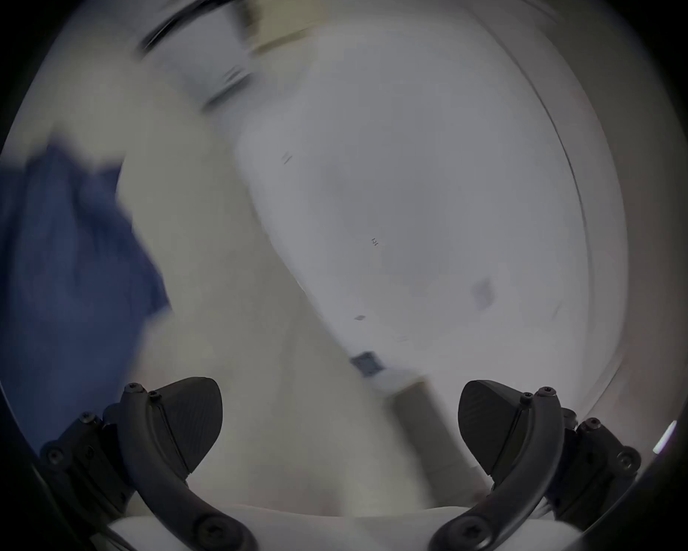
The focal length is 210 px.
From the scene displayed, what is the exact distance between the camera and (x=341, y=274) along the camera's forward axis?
115.9 cm

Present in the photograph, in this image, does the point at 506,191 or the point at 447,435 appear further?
the point at 506,191

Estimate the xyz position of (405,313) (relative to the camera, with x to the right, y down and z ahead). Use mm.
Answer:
(369, 231, 1228)

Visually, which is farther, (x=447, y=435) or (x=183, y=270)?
(x=447, y=435)

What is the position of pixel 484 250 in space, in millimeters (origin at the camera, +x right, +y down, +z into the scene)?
(909, -164, 1173)

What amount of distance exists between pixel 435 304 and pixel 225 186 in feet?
4.174

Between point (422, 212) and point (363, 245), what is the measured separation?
388mm

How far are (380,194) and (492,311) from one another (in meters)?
1.122

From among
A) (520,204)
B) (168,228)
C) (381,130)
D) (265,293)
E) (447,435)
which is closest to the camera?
(168,228)

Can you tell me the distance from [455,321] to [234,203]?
1411 millimetres

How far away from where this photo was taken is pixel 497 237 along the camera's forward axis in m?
1.159

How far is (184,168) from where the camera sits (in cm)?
43.7

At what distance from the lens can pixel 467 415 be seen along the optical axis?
69 millimetres

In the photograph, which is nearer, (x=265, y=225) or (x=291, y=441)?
(x=291, y=441)

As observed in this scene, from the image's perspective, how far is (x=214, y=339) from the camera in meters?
0.332

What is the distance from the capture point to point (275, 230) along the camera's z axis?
3.578 feet

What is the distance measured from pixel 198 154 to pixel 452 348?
1.733m

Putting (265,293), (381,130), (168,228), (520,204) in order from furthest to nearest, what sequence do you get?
1. (520,204)
2. (381,130)
3. (265,293)
4. (168,228)

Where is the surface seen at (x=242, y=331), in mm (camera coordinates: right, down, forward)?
(-226, 125, 428)

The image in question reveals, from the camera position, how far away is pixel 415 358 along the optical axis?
129.3cm

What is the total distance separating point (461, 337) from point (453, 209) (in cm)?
85.3

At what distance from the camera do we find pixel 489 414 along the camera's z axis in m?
0.056

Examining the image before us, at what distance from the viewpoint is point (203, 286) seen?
1.224 feet
